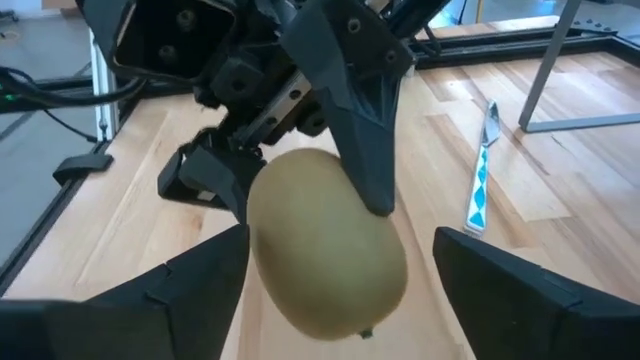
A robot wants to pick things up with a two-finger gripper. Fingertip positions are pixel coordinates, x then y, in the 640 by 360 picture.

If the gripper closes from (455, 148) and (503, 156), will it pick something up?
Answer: No

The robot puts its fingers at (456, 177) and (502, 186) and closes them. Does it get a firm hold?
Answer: Yes

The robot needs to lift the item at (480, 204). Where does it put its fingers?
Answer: [[460, 180], [497, 188]]

